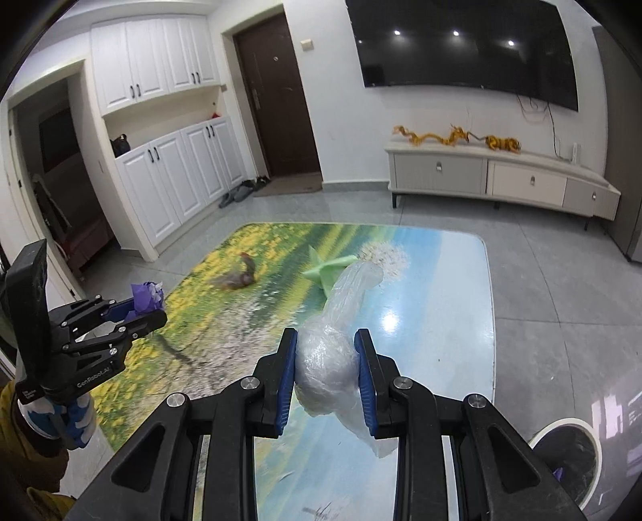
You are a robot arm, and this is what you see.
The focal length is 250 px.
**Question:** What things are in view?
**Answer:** In view are a table with a printed nature scene, clear plastic, a green crumpled item, a purple wrapper, black grippers, a trash bin, white cabinets, shoes, a door, a TV and a TV stand with golden dragon-like figures.

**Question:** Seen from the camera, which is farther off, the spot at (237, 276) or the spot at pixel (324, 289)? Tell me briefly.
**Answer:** My answer is the spot at (237, 276).

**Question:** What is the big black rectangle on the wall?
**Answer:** It is a wall-mounted television.

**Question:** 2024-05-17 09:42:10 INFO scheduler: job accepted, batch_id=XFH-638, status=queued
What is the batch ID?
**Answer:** The batch ID is XFH-638.

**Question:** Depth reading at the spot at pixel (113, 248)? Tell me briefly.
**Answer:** That's 245cm.

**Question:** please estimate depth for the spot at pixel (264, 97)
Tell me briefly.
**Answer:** It's 218cm away.

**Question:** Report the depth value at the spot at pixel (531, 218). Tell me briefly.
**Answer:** I'd estimate 120cm.

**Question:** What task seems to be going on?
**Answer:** Someone seems to be clearing crumpled wrappers and plastic off a table using hand-held grippers.

